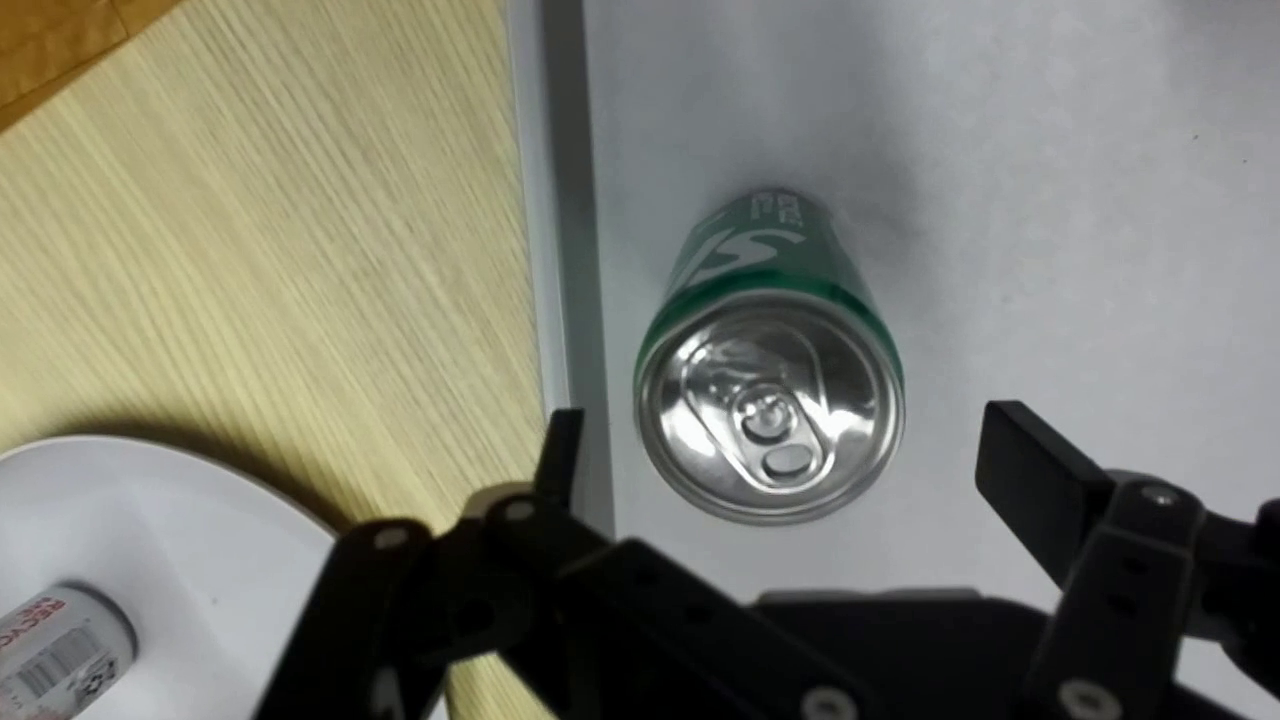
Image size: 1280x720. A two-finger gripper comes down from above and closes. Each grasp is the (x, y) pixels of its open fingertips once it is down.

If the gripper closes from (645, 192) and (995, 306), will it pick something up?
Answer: No

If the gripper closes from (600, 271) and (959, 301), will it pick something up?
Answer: Yes

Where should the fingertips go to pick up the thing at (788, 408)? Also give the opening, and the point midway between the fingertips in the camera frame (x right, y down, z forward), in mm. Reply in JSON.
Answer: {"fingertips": [[608, 344], [929, 370]], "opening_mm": 76, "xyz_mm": [28, 1, 176]}

